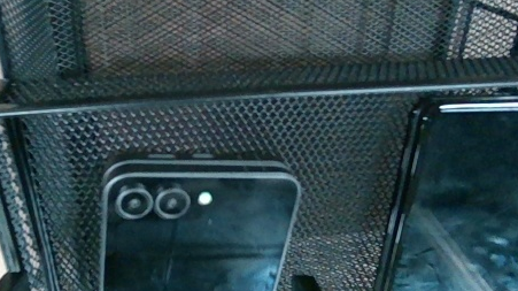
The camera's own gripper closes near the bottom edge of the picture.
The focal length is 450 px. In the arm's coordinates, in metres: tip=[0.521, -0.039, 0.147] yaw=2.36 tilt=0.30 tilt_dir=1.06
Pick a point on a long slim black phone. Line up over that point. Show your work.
Long slim black phone: at (479, 226)
Going straight down, the gripper lands at: (163, 267)
Gap right in the picture ~ 0.134 m
Gap up in the picture ~ 0.005 m
Picture right, in the arm's axes = (cos(yaw), sin(yaw)) = (cos(2.36), sin(2.36)) = (-0.710, 0.704)
Picture up, in the arm's axes = (-sin(yaw), cos(yaw)) = (-0.704, -0.710)
Move = gap right * picture right + gap up * picture up = 0.134 * (-0.710, 0.704) + 0.005 * (-0.704, -0.710) = (-0.099, 0.091) m
Goal = tip + move = (0.521, -0.039) + (-0.099, 0.091) = (0.422, 0.052) m
Length of the move = sqrt((-0.099)**2 + 0.091**2) = 0.134 m
Lined up before the move (within 0.02 m)? 0.134 >= 0.02, so no
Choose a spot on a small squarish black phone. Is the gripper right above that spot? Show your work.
Small squarish black phone: at (198, 250)
Going straight down, the gripper lands at: (163, 267)
Gap right in the picture ~ 0.013 m
Gap up in the picture ~ 0.008 m
Picture right, in the arm's axes = (cos(yaw), sin(yaw)) = (cos(2.36), sin(2.36)) = (-0.710, 0.704)
Picture up, in the arm's axes = (-sin(yaw), cos(yaw)) = (-0.704, -0.710)
Move = gap right * picture right + gap up * picture up = 0.013 * (-0.710, 0.704) + 0.008 * (-0.704, -0.710) = (-0.015, 0.003) m
Goal = tip + move = (0.521, -0.039) + (-0.015, 0.003) = (0.506, -0.036) m
Length of the move = sqrt((-0.015)**2 + 0.003**2) = 0.015 m
Lined up (within 0.02 m)? 0.015 < 0.02, so yes
